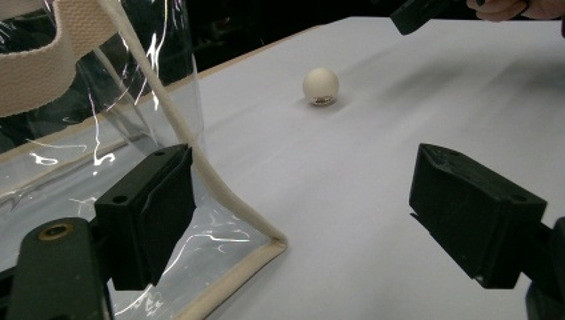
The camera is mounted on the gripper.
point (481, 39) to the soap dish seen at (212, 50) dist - Not visible.
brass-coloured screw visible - Yes.
